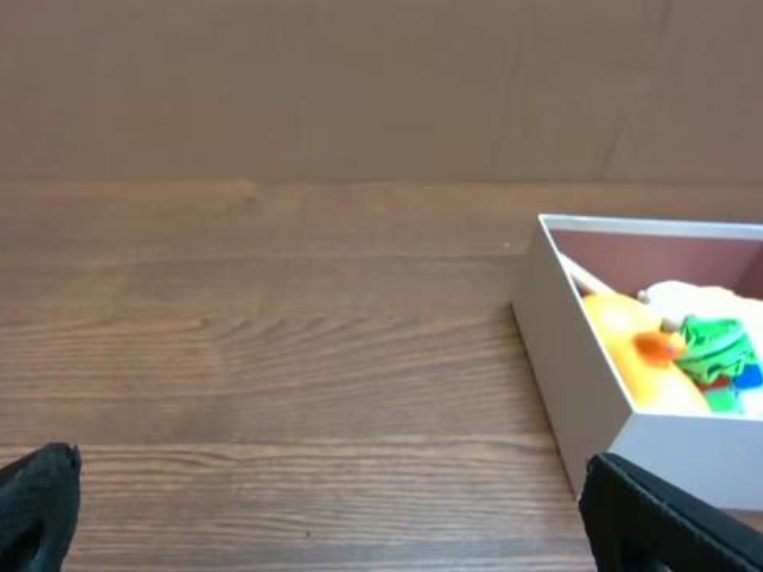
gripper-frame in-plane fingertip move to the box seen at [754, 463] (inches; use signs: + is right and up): 9.3, -5.6
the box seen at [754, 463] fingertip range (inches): 12.3
